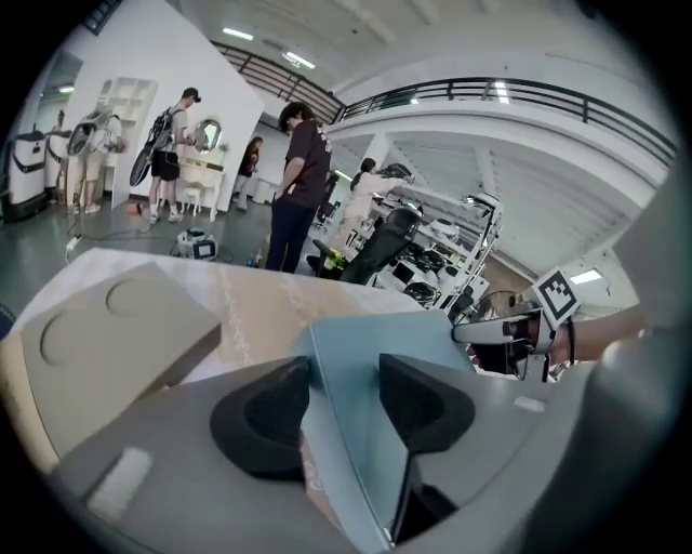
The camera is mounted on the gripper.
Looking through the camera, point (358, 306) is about 49.2 centimetres away.
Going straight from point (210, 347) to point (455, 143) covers 269.7 centimetres.
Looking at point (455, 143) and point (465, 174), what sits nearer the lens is point (455, 143).
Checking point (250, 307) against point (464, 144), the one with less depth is point (250, 307).
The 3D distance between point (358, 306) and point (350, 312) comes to 5.1 centimetres.
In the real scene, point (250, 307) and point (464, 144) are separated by 258.5 centimetres, point to point.
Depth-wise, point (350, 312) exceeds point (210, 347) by 27.8 centimetres.
